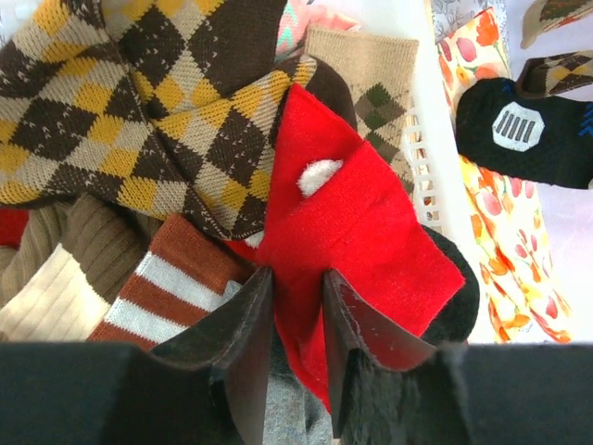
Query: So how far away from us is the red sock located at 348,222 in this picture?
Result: The camera is 15.1 cm from the red sock located at 348,222.
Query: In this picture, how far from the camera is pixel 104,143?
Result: It's 15.6 cm away.
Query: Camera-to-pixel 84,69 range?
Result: About 14.7 cm from the camera.
